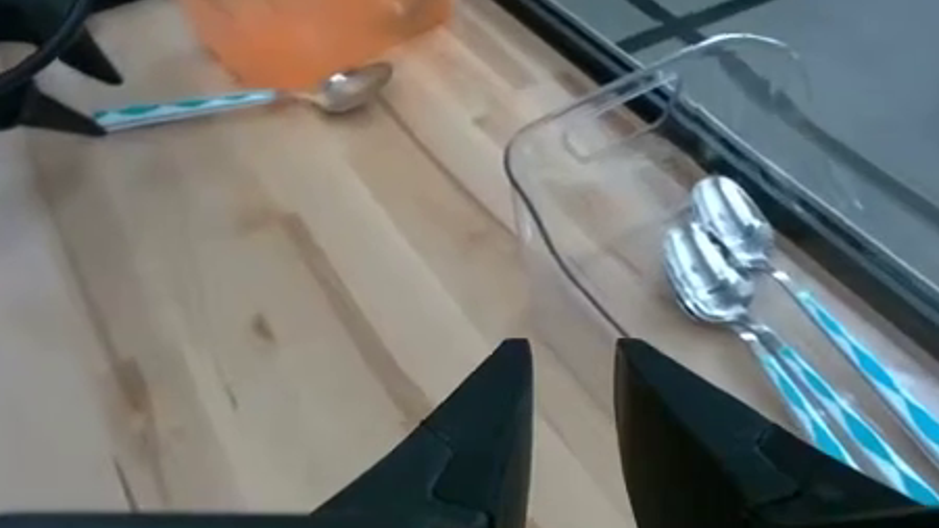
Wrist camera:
Prompt: Distance of the handover spoon @ (714, 293) from the gripper fingertips? Answer in a sentence.
Response: It measures 0.259m.

Prompt: Left/right offset of the teal handle @ (138, 115) with respect to the end effector? Answer in a sentence.
Response: My estimate is 0.268m to the left.

Prompt: How far is the teal handle @ (138, 115) from where the picture was taken? Answer in a sentence.
Response: It's 0.451m away.

